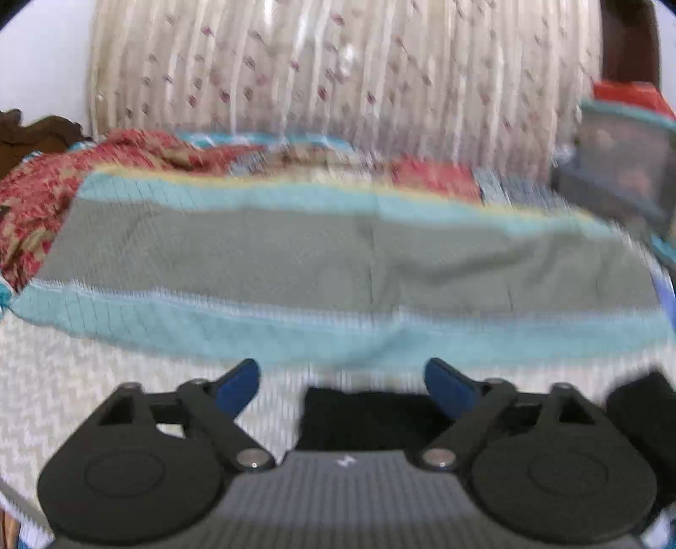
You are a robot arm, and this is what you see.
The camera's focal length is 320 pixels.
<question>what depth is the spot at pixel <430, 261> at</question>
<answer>about 49.0 centimeters</answer>
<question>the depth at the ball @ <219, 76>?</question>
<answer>not in this picture</answer>
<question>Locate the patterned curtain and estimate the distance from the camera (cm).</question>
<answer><338, 76>, 91.2 centimeters</answer>
